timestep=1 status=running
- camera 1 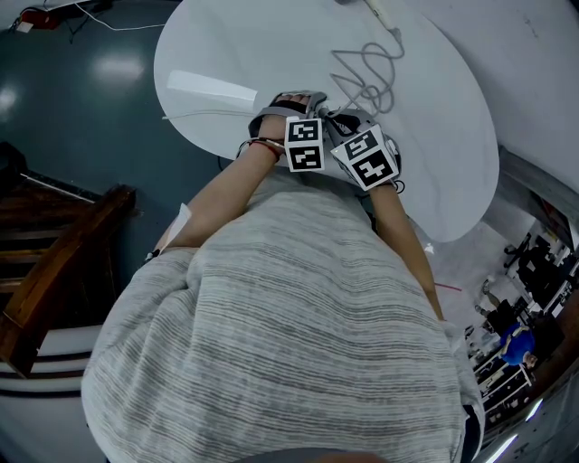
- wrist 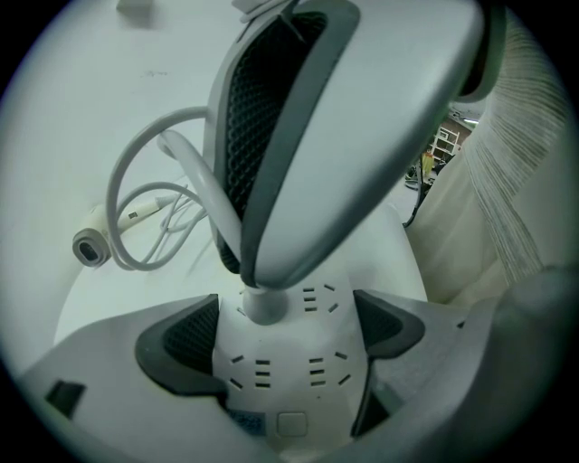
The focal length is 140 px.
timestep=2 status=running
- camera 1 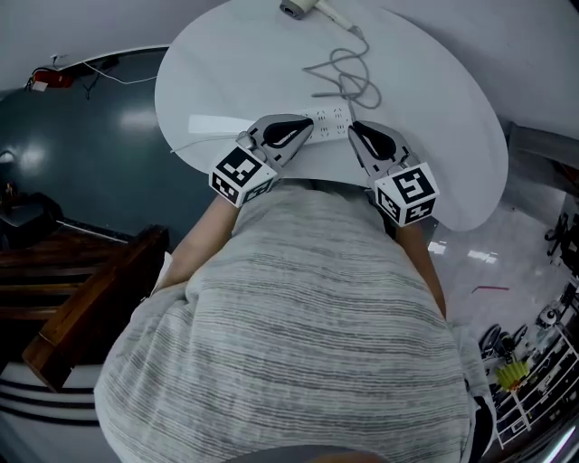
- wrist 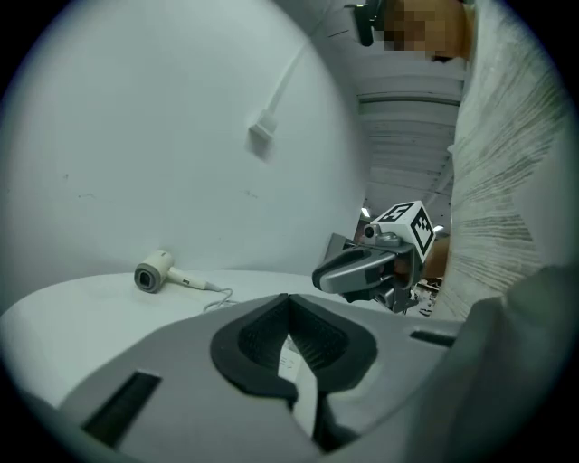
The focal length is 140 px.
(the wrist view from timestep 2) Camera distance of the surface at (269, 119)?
Depth: 41.4 cm.
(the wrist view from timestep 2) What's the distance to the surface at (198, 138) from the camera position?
Around 31.6 cm.
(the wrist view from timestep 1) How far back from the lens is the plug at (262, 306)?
6.8 cm, roughly.
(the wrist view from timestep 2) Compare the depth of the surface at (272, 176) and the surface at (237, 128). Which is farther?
The surface at (272, 176) is further away.
